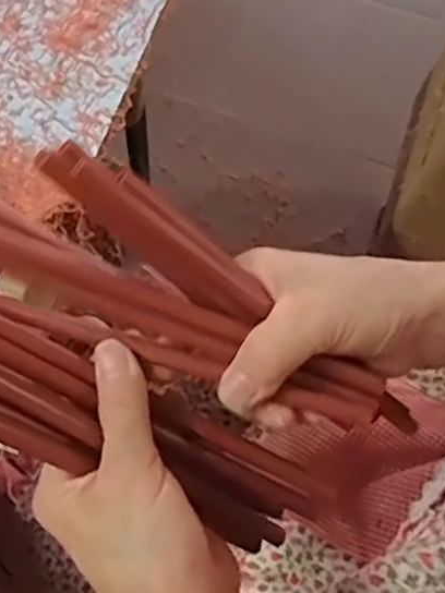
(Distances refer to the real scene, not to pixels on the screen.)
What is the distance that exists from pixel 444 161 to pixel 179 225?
1.391 ft

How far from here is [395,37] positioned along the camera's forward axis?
1.432 m

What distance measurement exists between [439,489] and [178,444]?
6.91 inches

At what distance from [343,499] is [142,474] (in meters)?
0.232

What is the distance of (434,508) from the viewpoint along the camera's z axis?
40.3 cm

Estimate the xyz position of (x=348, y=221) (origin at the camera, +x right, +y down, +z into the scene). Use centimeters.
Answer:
(22.9, -14.2, 126.3)

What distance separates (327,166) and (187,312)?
40.86 inches

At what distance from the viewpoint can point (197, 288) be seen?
0.295m

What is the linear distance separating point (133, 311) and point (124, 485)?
71mm

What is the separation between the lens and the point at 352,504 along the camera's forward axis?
46.3 cm

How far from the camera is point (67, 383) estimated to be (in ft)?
0.976

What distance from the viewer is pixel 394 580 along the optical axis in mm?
380

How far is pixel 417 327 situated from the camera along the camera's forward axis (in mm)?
311

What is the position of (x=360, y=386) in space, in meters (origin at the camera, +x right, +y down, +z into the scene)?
(0.060, 0.038, 0.314)

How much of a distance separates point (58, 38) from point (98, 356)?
0.246 metres

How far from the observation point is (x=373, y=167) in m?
1.290

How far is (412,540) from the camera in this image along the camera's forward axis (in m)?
0.389

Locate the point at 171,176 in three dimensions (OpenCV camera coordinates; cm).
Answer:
(-9.9, -23.7, 129.1)
